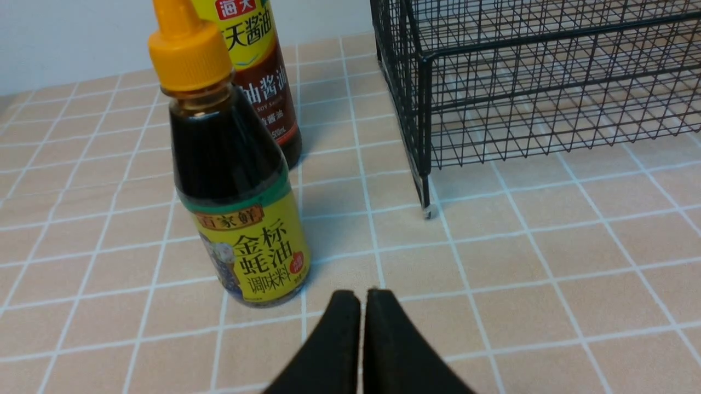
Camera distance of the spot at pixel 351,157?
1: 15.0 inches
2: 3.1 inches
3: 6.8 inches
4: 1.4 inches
1
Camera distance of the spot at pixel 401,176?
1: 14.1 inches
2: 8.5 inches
1
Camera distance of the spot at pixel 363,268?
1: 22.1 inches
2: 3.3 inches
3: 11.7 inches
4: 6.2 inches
3
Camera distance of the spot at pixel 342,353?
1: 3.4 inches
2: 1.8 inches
1
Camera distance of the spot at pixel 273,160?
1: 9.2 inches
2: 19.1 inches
1
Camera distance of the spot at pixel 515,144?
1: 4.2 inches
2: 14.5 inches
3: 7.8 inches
2
